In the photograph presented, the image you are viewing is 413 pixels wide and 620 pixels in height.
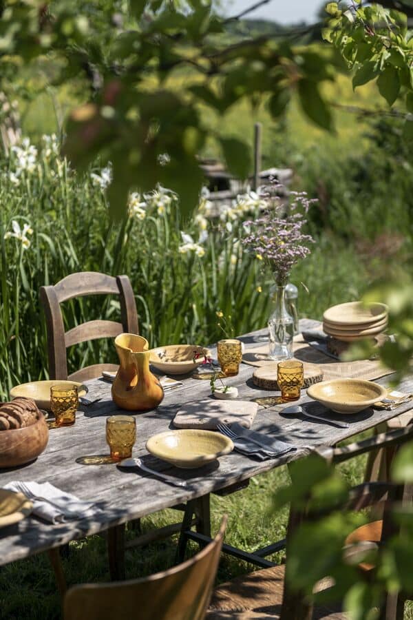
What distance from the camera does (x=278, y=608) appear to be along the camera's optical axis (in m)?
2.10

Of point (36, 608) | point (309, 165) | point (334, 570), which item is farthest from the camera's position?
point (309, 165)

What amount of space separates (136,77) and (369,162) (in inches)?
310

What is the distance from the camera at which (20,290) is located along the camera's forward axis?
4.03m

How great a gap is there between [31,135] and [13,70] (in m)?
1.17

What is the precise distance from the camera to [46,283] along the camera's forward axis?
3.90m

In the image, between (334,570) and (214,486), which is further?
(214,486)

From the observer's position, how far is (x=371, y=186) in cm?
866

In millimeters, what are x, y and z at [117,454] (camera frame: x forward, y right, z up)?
(2248, -241, -390)

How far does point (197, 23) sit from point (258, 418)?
158 cm

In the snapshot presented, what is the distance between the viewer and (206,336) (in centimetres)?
443

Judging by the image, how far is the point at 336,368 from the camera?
3.08 m

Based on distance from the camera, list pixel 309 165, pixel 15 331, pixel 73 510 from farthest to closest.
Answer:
1. pixel 309 165
2. pixel 15 331
3. pixel 73 510

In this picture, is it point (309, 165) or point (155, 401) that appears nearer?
point (155, 401)

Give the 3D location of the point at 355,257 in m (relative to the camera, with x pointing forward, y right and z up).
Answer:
(7.14, 1.28, 0.45)

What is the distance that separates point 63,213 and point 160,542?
5.70ft

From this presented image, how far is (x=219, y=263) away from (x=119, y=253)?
0.65 meters

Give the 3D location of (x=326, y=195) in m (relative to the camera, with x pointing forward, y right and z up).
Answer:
(8.20, 1.19, 1.13)

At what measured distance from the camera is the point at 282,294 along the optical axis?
10.5 ft

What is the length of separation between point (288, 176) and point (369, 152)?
1.41m

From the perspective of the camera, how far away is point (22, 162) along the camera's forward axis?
4.41m

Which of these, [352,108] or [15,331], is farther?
[15,331]

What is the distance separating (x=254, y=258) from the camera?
4289 millimetres
